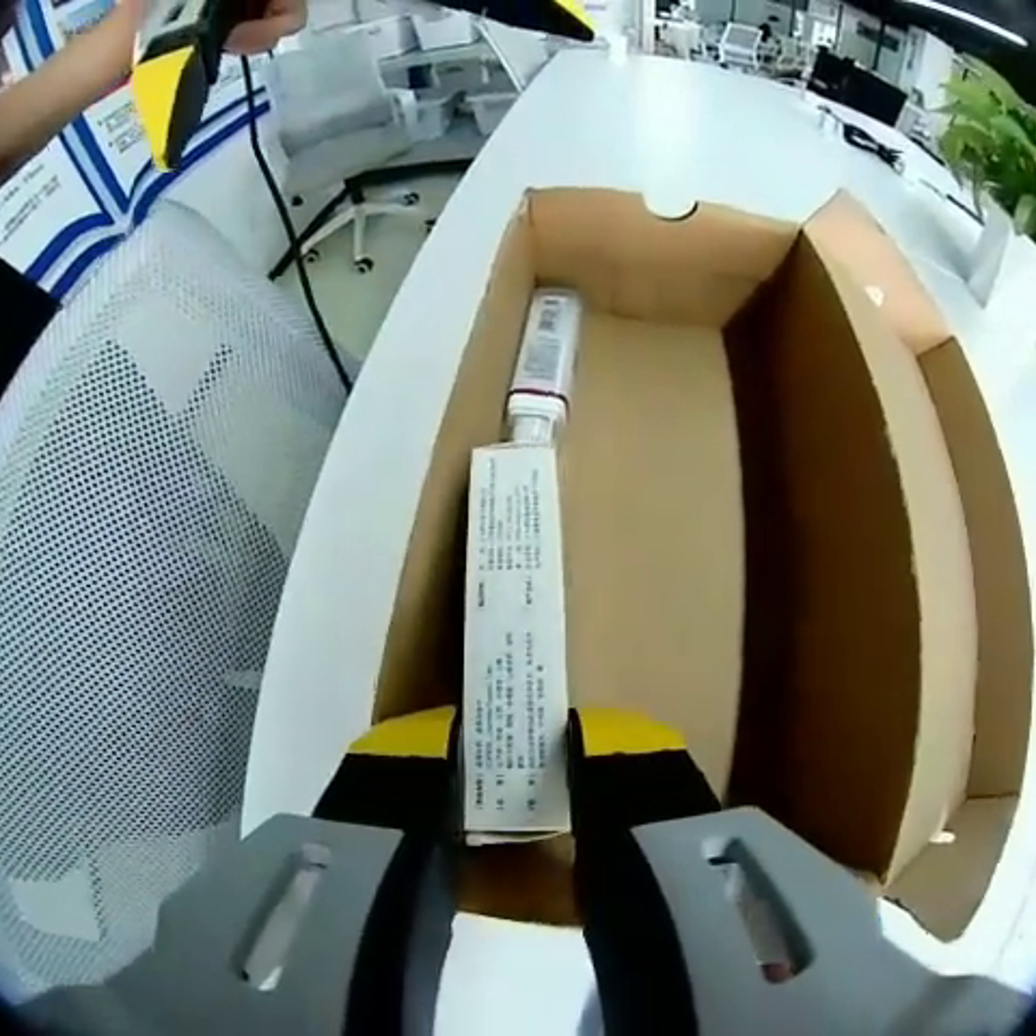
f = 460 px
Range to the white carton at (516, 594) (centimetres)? 12.9 centimetres
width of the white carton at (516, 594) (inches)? 1.1 inches
